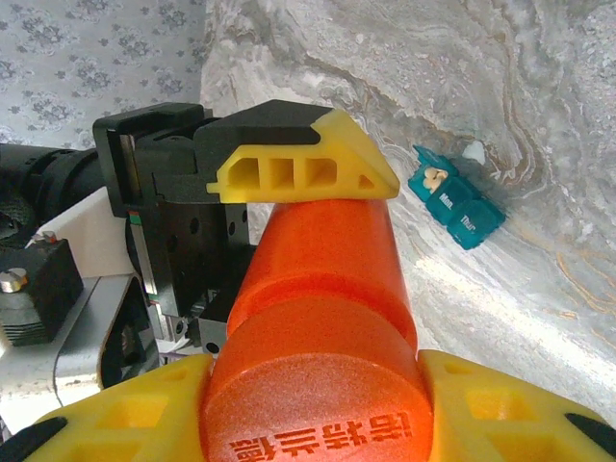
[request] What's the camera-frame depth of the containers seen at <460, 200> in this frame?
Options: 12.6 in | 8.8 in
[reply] 12.6 in
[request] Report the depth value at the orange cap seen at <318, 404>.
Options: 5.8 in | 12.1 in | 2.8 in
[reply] 2.8 in
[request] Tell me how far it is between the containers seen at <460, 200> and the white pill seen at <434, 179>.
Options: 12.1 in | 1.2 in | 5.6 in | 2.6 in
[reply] 1.2 in
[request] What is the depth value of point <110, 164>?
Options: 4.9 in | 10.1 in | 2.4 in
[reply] 4.9 in
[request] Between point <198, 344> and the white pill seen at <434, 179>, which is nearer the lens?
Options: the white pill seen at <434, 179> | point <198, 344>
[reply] point <198, 344>
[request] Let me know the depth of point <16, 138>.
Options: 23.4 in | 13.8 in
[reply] 23.4 in
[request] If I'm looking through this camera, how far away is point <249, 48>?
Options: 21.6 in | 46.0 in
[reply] 21.6 in
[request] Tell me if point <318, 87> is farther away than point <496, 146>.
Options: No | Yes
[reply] Yes
